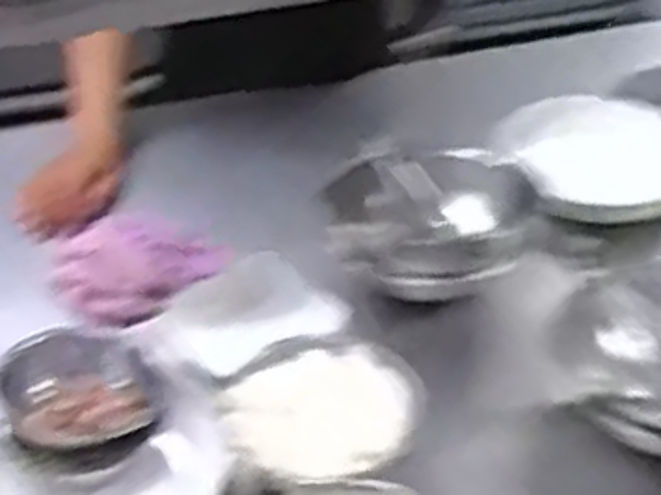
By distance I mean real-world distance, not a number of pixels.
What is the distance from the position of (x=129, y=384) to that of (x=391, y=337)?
0.915 feet

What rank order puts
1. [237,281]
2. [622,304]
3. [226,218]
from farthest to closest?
[226,218] > [237,281] > [622,304]

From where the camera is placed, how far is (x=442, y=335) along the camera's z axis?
1.153 m

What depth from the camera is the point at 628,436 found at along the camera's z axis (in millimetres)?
1034

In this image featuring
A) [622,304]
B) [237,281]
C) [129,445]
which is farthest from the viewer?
[237,281]

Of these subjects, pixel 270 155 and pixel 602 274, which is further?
pixel 270 155

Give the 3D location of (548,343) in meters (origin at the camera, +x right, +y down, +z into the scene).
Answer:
(0.210, 0.092, 1.100)

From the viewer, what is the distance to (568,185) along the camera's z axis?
1432 millimetres

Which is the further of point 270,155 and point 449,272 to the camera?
point 270,155

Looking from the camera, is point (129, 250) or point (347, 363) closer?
point (347, 363)

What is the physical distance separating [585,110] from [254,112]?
45.0 cm

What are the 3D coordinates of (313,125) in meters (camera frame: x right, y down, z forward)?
(-0.023, -0.166, 1.518)

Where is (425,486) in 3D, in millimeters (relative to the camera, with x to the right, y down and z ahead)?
(86, 219, 1049)

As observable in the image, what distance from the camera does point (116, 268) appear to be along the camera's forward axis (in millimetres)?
1233

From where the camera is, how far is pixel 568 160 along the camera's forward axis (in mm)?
1437

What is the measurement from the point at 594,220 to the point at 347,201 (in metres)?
0.272

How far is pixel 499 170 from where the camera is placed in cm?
124.7

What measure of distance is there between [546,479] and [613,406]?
0.308ft

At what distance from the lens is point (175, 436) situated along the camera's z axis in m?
0.995

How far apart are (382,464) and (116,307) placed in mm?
388

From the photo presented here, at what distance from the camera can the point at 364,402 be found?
983mm

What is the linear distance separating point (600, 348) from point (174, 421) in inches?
16.00

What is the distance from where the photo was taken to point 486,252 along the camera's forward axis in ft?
3.776
